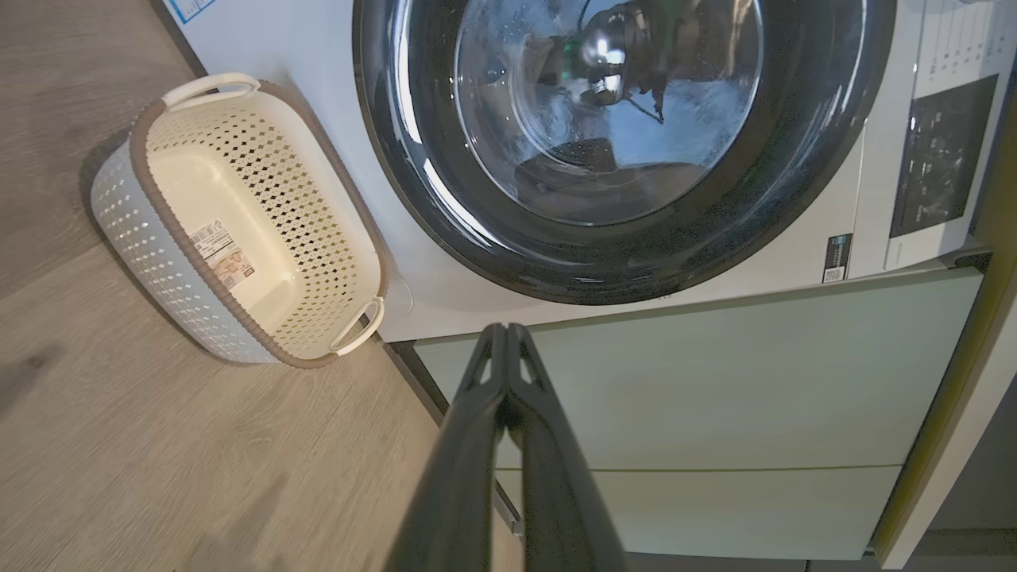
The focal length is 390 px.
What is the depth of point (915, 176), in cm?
37.3
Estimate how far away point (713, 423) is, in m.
0.65
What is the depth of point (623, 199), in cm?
45.3
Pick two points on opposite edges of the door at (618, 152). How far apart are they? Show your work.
Actual size ≈ 48.1 cm
Endpoints: (375, 152), (848, 152)
Size in pixels = 848 − 375 = 473 px
